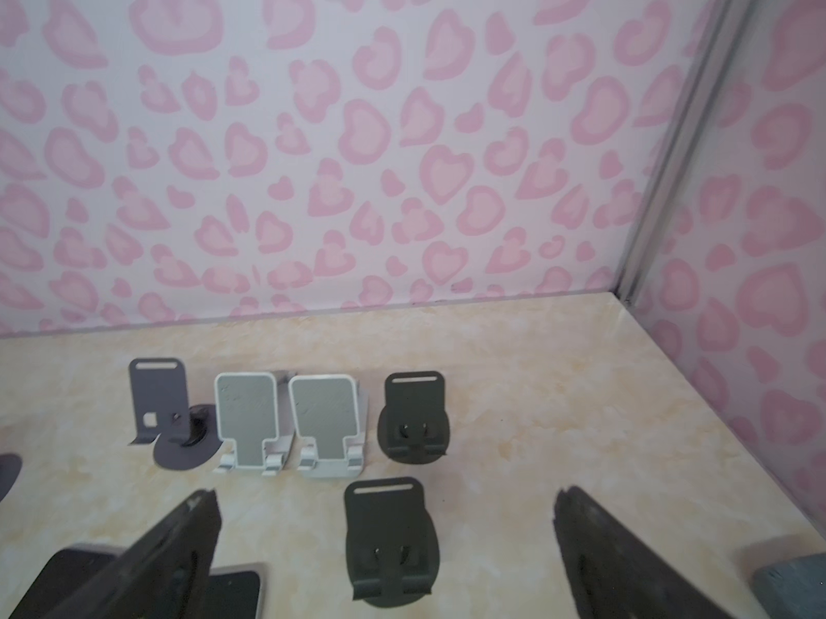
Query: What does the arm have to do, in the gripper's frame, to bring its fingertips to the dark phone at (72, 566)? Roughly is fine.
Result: Left by 282 millimeters, down by 244 millimeters and forward by 119 millimeters
